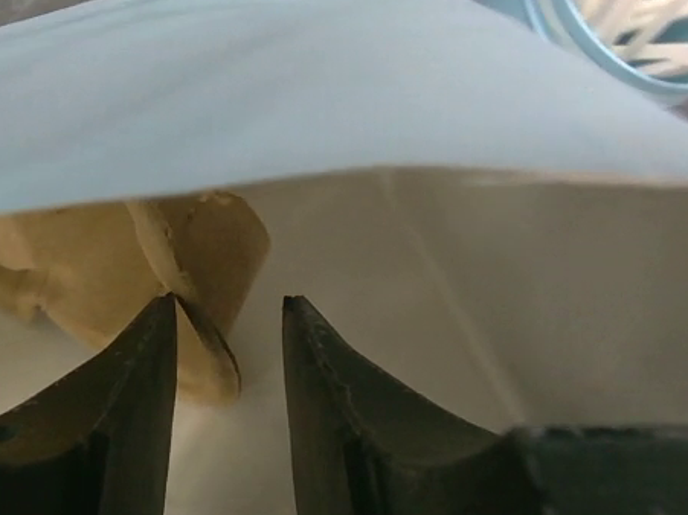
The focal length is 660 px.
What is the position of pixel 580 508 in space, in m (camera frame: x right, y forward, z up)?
(0.011, 0.034, -0.012)

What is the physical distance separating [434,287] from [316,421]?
0.283 m

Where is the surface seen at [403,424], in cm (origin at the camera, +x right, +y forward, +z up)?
(0.7, 7.9, -1.9)

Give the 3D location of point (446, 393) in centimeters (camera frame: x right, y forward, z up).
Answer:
(4.9, 34.4, -6.8)

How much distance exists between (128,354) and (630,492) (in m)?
0.083

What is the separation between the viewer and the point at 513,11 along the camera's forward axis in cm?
31.0

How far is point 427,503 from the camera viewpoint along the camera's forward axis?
0.048m

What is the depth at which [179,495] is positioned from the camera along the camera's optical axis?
1.058ft

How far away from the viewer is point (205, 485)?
1.073ft

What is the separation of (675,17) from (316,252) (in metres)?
0.204

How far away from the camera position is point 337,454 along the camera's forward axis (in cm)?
6.6

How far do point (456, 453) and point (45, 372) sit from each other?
10.70 inches

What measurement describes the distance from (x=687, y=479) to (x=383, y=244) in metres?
0.330

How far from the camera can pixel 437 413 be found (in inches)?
3.37

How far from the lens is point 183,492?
324 millimetres

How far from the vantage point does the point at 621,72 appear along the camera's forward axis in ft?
0.942

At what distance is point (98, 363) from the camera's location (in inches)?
3.83
